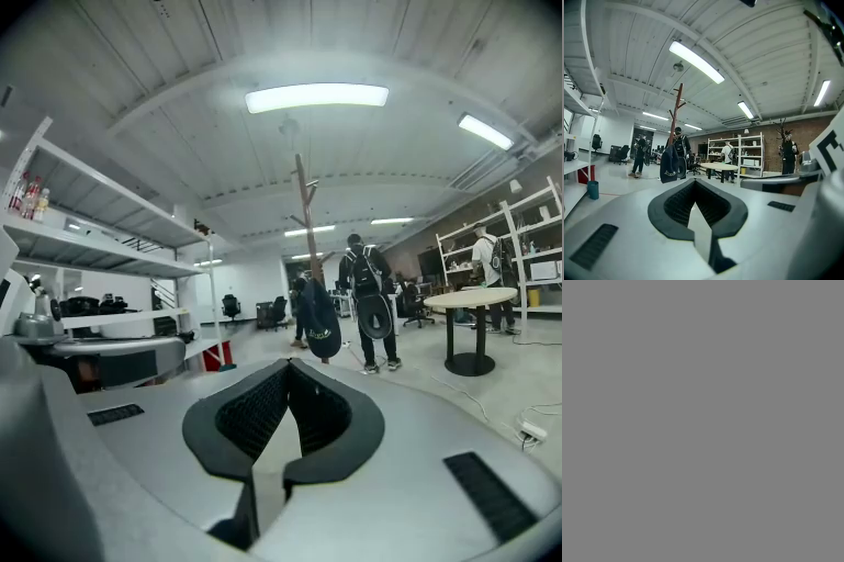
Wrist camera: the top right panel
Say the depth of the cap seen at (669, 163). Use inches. The distance from the camera to the cap seen at (669, 163) is 18.9 in.
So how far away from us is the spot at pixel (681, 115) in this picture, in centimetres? The z-distance from the camera to the spot at pixel (681, 115) is 384.0 cm.
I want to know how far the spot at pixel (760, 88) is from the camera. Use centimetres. In camera coordinates, the spot at pixel (760, 88) has a depth of 193.1 cm.
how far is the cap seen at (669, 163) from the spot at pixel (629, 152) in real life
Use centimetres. distance from the spot at pixel (629, 152) to the cap seen at (669, 163) is roughly 514.5 cm
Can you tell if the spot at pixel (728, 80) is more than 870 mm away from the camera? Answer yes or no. Yes.
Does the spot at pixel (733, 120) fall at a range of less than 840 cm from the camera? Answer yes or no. Yes.
